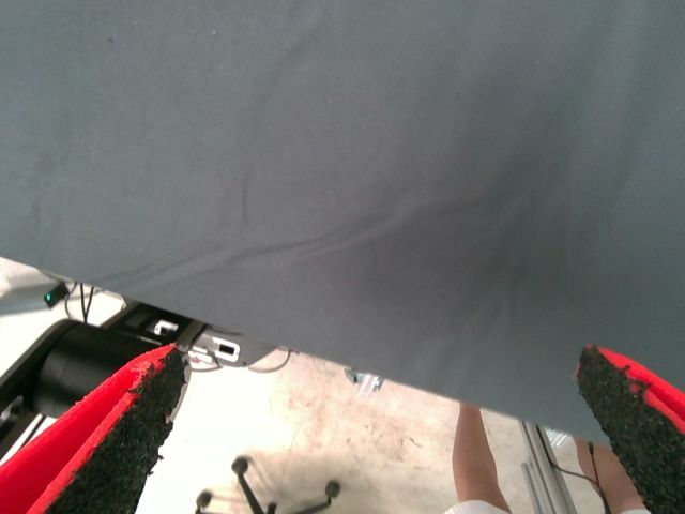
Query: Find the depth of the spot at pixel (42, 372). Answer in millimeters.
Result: 484 mm, roughly.
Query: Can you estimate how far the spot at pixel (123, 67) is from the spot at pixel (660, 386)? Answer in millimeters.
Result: 233 mm or so.
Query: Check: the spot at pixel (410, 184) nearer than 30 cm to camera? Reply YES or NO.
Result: YES.
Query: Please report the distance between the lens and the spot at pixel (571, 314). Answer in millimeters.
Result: The camera is 238 mm from the spot at pixel (571, 314).
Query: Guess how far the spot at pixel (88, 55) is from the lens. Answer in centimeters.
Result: Roughly 19.3 cm.
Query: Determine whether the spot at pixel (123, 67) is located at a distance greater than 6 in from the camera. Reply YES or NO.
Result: YES.
